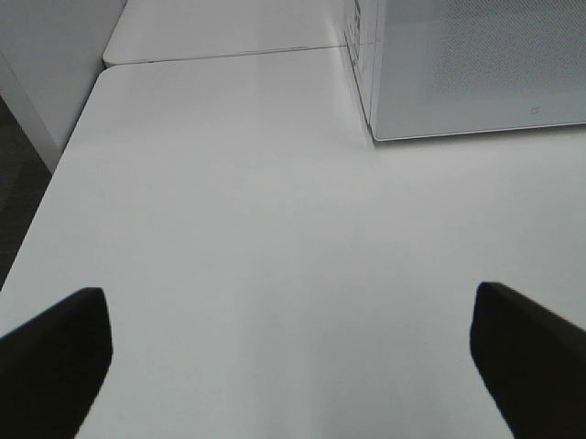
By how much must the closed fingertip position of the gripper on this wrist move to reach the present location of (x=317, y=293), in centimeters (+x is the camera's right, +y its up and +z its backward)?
(2.2, -4.8, -26.6)

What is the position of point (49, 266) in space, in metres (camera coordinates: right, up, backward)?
(-0.226, -0.062, -0.427)

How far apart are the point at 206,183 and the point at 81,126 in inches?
8.15

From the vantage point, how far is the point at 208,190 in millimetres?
480

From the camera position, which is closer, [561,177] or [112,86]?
[561,177]

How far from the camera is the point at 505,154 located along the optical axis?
18.97 inches

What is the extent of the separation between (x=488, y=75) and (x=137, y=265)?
1.247 ft

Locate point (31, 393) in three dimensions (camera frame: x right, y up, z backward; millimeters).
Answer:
(-49, -37, -87)

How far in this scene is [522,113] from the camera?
47.7 cm

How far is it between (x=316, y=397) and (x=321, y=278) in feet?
0.33

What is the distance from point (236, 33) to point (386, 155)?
1.172 feet

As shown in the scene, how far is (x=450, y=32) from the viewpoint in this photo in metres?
0.41

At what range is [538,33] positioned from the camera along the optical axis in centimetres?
41.4

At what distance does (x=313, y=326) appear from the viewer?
36.6 cm

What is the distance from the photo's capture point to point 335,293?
15.17 inches

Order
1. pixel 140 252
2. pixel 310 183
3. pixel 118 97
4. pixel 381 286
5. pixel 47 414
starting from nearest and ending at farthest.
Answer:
pixel 47 414 < pixel 381 286 < pixel 140 252 < pixel 310 183 < pixel 118 97

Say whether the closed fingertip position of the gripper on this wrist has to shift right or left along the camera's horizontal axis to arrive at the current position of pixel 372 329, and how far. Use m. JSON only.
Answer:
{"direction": "right", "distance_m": 0.064}

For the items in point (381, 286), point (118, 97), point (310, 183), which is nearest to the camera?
point (381, 286)

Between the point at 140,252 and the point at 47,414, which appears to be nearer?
the point at 47,414

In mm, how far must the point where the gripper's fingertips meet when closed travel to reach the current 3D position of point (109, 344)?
49

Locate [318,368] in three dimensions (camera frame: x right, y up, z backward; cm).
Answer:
(2.0, -12.7, -34.2)

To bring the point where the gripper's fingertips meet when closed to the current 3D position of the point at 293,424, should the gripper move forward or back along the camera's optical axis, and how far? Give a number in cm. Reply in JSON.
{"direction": "forward", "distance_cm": 19.6}

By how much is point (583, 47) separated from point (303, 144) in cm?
28.6

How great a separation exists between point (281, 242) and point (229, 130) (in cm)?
18.7

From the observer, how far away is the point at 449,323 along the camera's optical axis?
360 mm

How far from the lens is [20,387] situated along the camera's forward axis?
83 mm

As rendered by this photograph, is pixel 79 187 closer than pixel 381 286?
No
